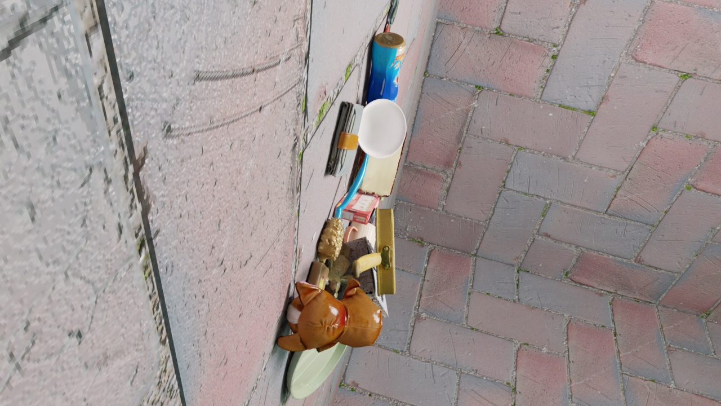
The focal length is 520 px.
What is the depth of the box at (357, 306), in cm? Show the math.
Opposite edges: (359, 238), (363, 346)
True span: about 27.2 cm
Apparent span = sqrt((363 - 359)^2 + (346 - 238)^2) = 108 px
Distance = focal length * true span / apparent span = 520 * 27.2 / 108 = 131.0 cm
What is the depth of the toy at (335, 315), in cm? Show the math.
Opposite edges: (277, 338), (380, 332)
True span: about 18.1 cm
Apparent span = sqrt((380 - 277)^2 + (338 - 332)^2) = 103 px
Distance = focal length * true span / apparent span = 520 * 18.1 / 103 = 91.4 cm
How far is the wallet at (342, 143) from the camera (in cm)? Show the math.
Opposite edges: (354, 103), (337, 176)
True span: about 13.3 cm
Apparent span = sqrt((354 - 337)^2 + (176 - 103)^2) = 75 px
Distance = focal length * true span / apparent span = 520 * 13.3 / 75 = 92.2 cm
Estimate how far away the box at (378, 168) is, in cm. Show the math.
Opposite edges: (403, 142), (389, 195)
True span: about 12.9 cm
Apparent span = sqrt((403 - 389)^2 + (195 - 142)^2) = 55 px
Distance = focal length * true span / apparent span = 520 * 12.9 / 55 = 122.0 cm
